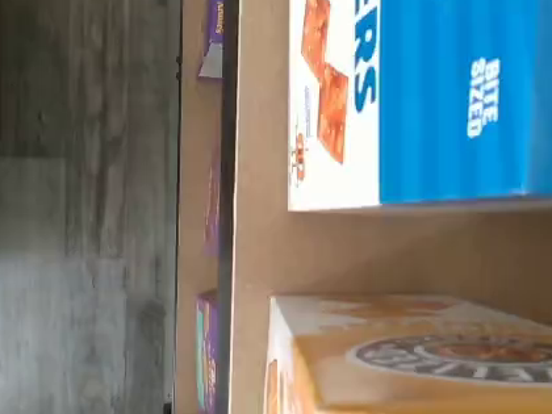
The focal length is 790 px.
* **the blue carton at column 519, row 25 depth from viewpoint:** 12.3 cm
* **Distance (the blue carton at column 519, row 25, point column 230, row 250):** 22.7 cm
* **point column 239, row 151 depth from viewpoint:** 32.5 cm
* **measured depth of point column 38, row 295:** 100.7 cm
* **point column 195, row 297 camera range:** 97.5 cm
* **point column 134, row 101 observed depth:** 103.6 cm
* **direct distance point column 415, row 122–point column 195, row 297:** 82.6 cm
